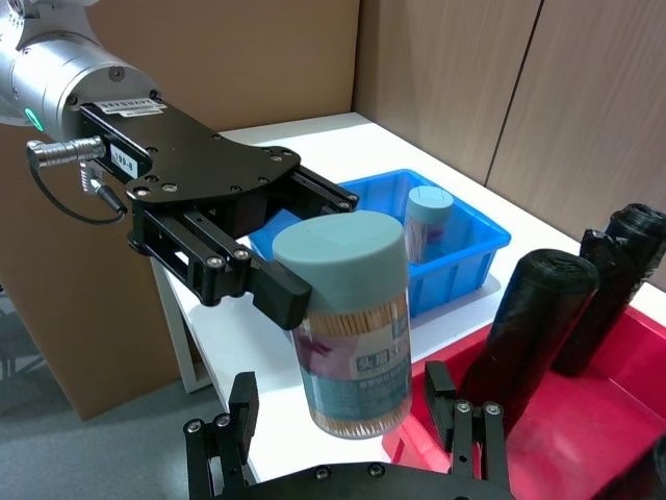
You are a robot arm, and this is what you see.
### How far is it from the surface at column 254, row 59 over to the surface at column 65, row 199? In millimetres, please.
410 mm

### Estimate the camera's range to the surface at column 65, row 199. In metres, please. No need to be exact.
0.68 m

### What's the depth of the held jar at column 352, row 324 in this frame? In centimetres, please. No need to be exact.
14 cm

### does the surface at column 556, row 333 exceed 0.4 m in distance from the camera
Nope

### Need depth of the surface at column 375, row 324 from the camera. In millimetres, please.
141 mm

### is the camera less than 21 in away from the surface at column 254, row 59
Nope

